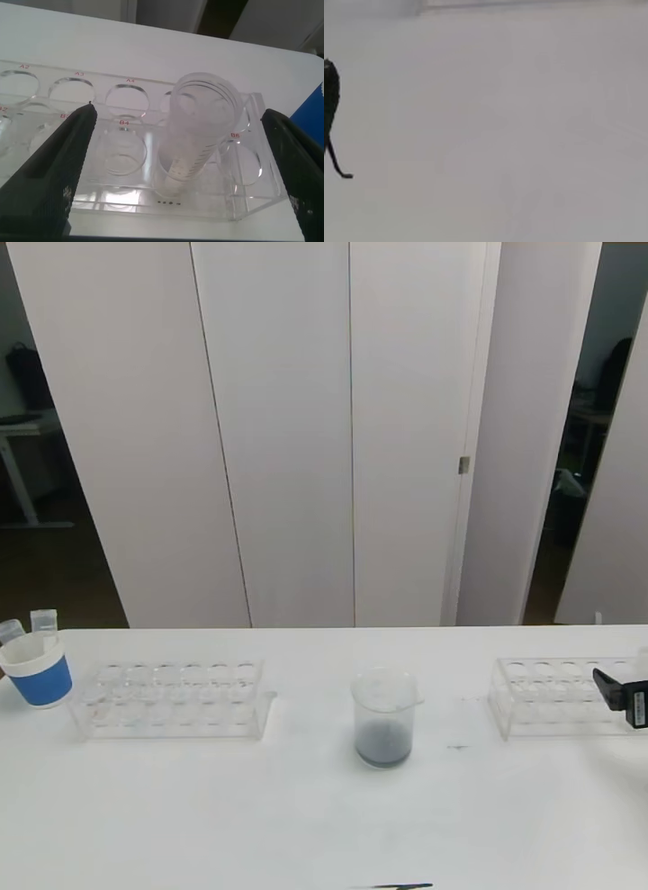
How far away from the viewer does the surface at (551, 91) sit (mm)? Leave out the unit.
373
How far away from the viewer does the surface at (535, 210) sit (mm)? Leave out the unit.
295
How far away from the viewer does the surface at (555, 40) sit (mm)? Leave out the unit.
425
